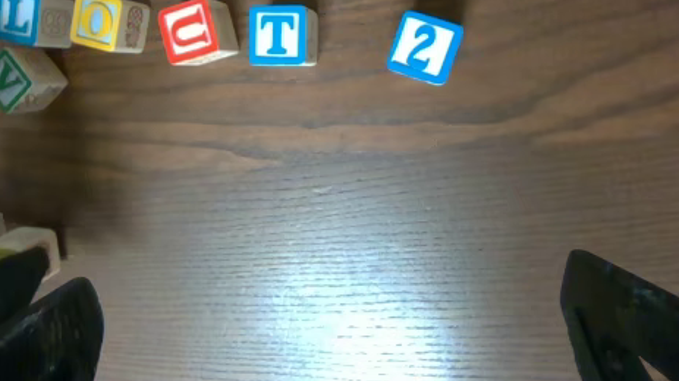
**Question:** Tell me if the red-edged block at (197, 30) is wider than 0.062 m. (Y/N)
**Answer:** N

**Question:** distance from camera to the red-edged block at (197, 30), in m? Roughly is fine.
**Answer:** 0.25 m

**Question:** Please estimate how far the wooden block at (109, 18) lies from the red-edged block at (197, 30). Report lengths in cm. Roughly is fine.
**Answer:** 5 cm

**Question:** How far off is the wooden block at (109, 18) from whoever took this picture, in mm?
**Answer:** 264 mm

